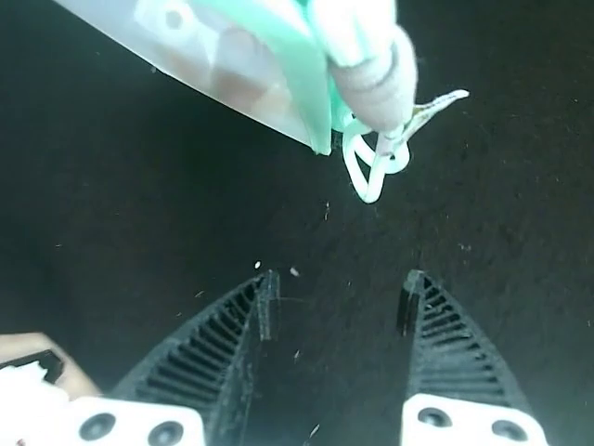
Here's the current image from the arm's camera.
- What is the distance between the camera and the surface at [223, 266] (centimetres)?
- Approximately 28.5 centimetres
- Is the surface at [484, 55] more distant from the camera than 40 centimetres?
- No
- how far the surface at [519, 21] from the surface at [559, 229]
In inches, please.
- Approximately 5.6 inches
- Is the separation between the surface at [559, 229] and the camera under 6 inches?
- No
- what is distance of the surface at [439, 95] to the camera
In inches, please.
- Approximately 11.2 inches
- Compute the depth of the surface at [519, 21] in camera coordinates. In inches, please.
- Approximately 11.3 inches
